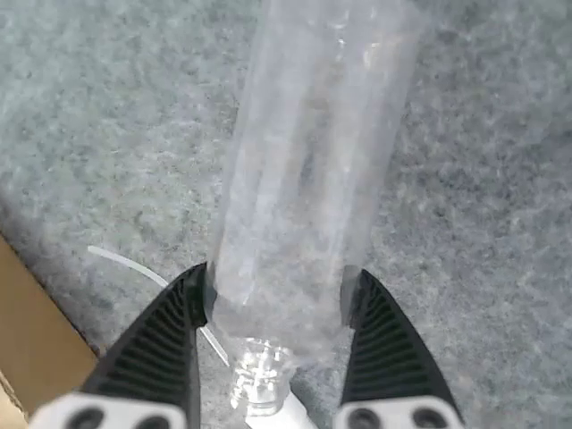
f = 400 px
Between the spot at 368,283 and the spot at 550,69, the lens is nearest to the spot at 368,283.
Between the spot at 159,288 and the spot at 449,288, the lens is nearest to the spot at 449,288.
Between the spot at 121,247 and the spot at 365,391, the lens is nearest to the spot at 365,391.
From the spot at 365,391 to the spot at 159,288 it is 6.1 inches.
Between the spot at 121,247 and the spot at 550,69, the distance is 8.5 inches.
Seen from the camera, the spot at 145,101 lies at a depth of 8.2 inches.
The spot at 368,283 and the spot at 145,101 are 6.1 inches apart.
